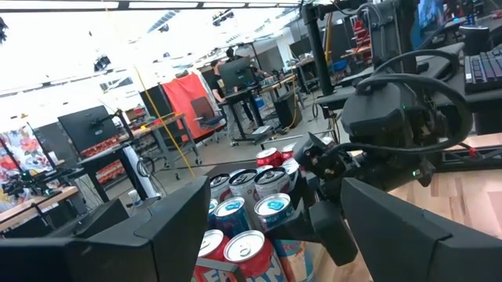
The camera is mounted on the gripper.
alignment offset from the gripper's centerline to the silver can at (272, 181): right by 2 cm, down by 13 cm
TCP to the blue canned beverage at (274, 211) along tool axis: 19 cm
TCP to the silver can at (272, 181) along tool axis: 25 cm
